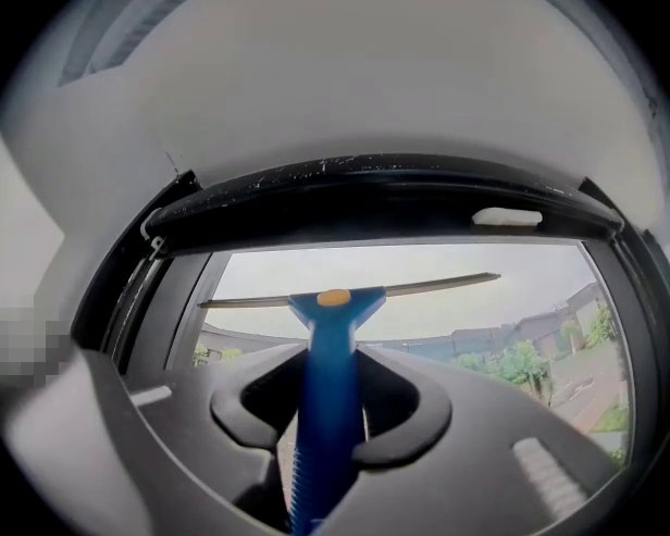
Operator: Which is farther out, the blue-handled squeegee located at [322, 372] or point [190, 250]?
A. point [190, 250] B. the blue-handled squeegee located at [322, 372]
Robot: A
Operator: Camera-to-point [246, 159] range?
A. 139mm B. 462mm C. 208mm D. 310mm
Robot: C
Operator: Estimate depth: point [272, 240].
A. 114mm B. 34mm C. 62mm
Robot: A
